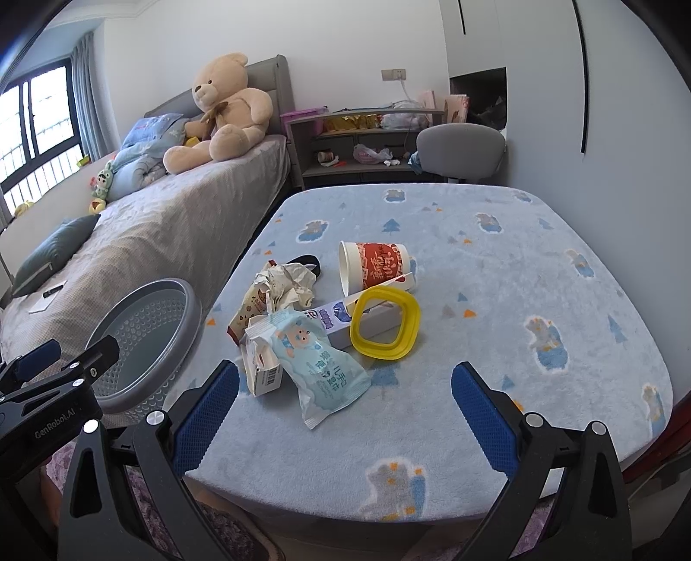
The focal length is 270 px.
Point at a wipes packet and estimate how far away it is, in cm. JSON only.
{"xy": [329, 380], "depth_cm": 22.0}
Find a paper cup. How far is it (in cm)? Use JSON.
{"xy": [366, 266], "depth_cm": 30.8}
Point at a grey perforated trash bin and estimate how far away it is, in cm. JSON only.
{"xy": [154, 324], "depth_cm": 43.0}
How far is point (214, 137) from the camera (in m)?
1.019
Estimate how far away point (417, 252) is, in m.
0.408
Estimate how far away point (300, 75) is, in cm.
147.6
